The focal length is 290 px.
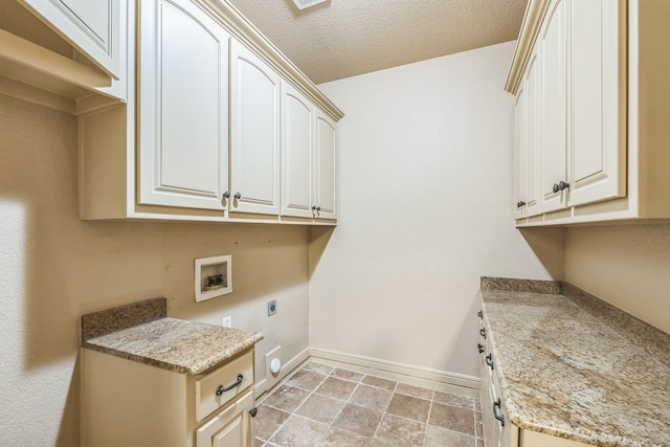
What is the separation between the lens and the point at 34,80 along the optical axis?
0.93 m

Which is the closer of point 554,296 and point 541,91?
point 541,91

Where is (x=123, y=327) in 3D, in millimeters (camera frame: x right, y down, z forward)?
(-903, 442, 1220)

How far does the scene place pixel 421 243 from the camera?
227 centimetres

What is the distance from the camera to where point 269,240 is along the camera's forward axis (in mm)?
2176

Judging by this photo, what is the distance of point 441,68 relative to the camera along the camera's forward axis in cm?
221

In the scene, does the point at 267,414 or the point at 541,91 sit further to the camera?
the point at 267,414

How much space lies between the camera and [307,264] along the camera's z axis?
106 inches

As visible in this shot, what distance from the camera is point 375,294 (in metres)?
2.43

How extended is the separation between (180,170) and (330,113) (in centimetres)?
159

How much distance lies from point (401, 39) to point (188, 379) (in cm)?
229

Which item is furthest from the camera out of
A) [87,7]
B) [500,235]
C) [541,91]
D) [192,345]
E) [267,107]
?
[500,235]

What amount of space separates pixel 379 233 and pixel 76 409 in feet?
6.55

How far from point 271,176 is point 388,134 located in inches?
46.7

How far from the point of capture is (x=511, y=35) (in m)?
1.96

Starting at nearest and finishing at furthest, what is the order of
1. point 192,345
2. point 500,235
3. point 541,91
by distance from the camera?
point 192,345 < point 541,91 < point 500,235

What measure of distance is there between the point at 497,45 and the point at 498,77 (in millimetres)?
230

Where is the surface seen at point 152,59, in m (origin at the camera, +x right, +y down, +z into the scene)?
(-0.64, -0.58, 1.01)

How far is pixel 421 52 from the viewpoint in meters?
2.15

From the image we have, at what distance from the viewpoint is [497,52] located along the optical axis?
2064mm

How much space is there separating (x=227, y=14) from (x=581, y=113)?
1432 mm

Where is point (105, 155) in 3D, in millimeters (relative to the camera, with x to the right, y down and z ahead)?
(-814, -241, 1014)
